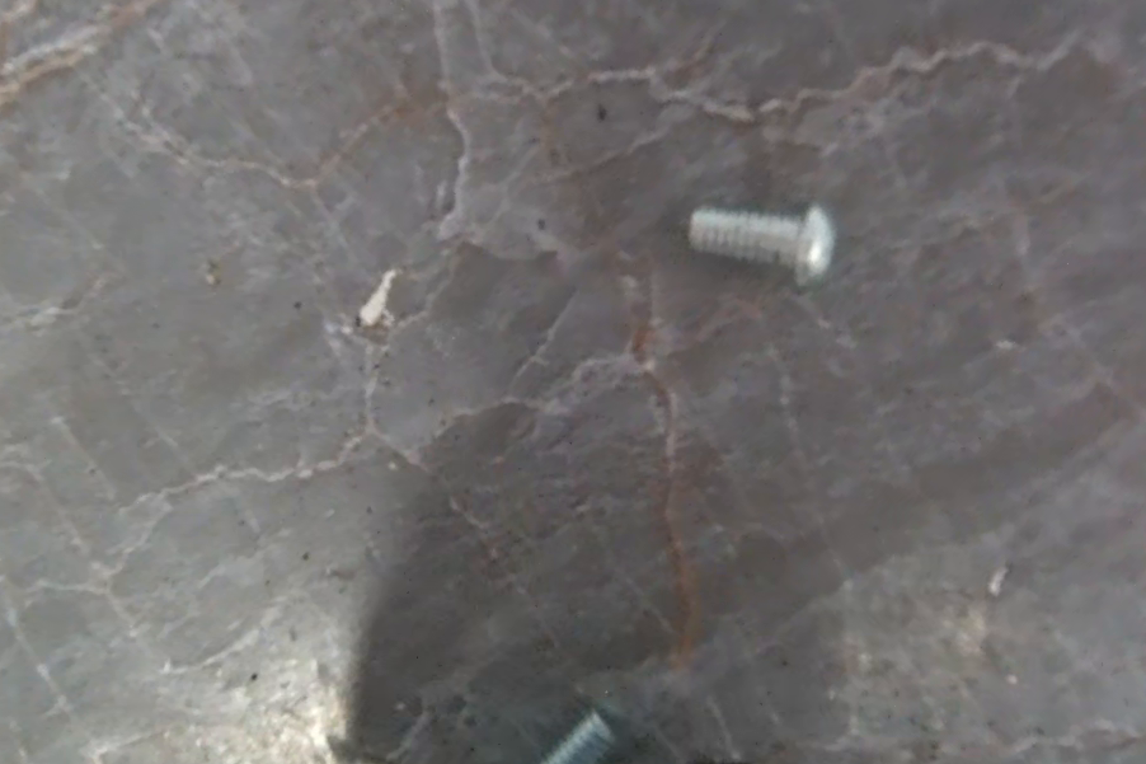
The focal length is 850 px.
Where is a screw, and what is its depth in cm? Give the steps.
Location: (750, 235)
Edges: (695, 247), (834, 244)
Apparent span = √((834 − 695)² + (247 − 244)²) = 139 px
Physical span ≈ 1.3 cm
Distance from the camera = focal length × physical span ÷ apparent span = 850 × 1.3 ÷ 139 = 7.9 cm
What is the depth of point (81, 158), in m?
0.099
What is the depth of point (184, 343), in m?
0.101
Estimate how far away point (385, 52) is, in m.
0.092
